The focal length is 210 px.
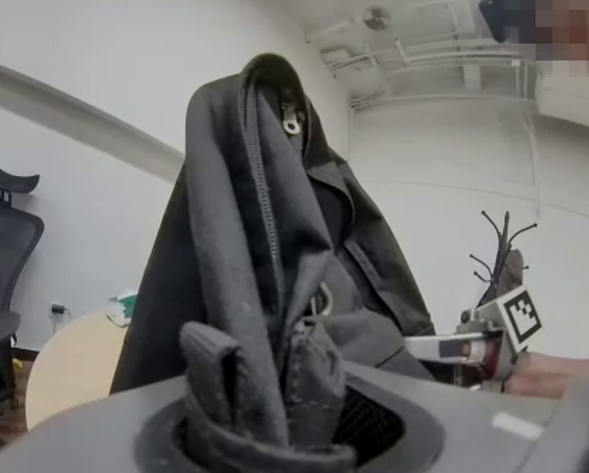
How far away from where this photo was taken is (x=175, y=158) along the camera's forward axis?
1.168m

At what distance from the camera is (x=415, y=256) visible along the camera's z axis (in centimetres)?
158.7

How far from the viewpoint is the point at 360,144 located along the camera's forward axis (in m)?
2.204

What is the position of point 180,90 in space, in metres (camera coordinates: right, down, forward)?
(-0.617, -0.838, 0.990)

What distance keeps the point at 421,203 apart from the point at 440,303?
826mm

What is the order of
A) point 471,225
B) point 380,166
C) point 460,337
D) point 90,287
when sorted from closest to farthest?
point 460,337, point 90,287, point 471,225, point 380,166

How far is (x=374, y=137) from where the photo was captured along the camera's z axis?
2.120 m

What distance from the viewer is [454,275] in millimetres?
1383

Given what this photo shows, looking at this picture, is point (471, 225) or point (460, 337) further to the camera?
point (471, 225)

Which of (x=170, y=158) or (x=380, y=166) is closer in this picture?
(x=170, y=158)

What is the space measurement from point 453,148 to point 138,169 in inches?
94.29

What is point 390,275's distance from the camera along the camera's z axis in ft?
0.835

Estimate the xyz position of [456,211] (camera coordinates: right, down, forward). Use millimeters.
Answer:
(1293, -223, 1498)

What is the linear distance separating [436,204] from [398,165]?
0.529 m

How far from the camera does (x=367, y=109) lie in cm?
226.7

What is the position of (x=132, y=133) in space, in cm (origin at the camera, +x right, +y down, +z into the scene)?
(-86.8, -59.5, 93.5)

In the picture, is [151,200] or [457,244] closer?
[151,200]

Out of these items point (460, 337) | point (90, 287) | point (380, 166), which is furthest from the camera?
point (380, 166)

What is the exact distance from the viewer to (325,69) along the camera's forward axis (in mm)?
1857

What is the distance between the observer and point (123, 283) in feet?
3.319

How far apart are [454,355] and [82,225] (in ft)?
4.775

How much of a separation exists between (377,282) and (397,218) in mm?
1718

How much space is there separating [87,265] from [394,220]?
2214mm
